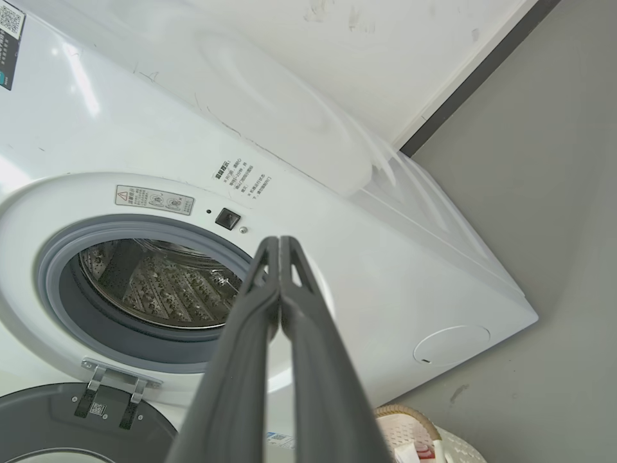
Measure the straight-line distance from point column 585, row 296 to point column 391, row 324.
(A) 278mm
(B) 135mm
(A) 278mm
Which is more close to camera, point column 614, row 348 or point column 105, row 83?
(A) point column 614, row 348
(B) point column 105, row 83
(B) point column 105, row 83
Which is closer: point column 74, row 49, point column 391, row 324?
(A) point column 74, row 49
(B) point column 391, row 324
(A) point column 74, row 49
Distance of point column 585, row 296 from the lens?
(A) 176mm
(B) 474mm
(C) 779mm
(D) 289mm
(B) 474mm
When you look at this picture and think about how far things are from the camera, which would you say is nearer, point column 94, row 33 or point column 616, row 107?
(A) point column 94, row 33
(B) point column 616, row 107
(A) point column 94, row 33
what is distance between point column 616, row 107 and point column 614, row 348
(A) 280mm
(B) 198mm
(C) 397mm
(D) 140mm
(C) 397mm
